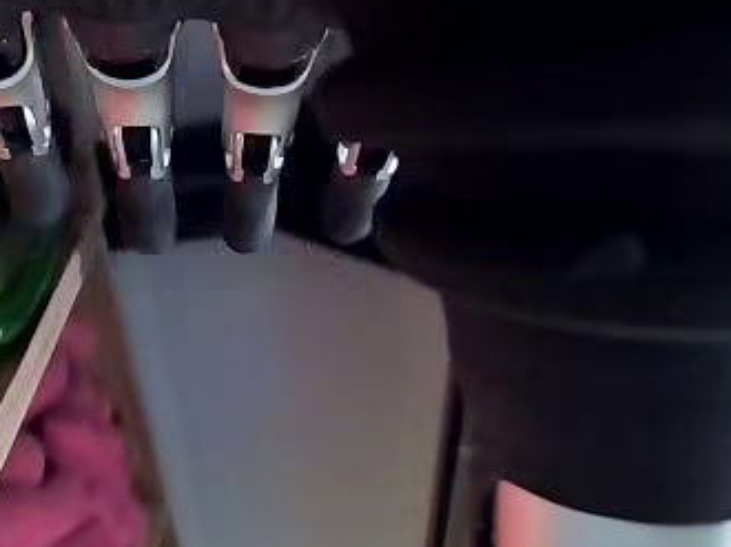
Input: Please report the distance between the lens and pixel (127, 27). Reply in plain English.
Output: The estimated depth of pixel (127, 27) from the camera is 4.3 inches.
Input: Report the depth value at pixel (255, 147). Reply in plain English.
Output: The distance from the camera to pixel (255, 147) is 6.0 inches.
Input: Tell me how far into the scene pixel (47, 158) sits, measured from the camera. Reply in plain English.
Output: The camera sees pixel (47, 158) at a depth of 5.9 inches.
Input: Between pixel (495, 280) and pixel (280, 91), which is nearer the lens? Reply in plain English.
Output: Between pixel (280, 91) and pixel (495, 280), the lens is nearest to pixel (495, 280).
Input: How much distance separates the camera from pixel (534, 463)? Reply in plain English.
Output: Pixel (534, 463) is at a depth of 3.0 inches.
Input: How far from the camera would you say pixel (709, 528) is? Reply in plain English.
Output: The distance between the lens and pixel (709, 528) is 2.9 inches.
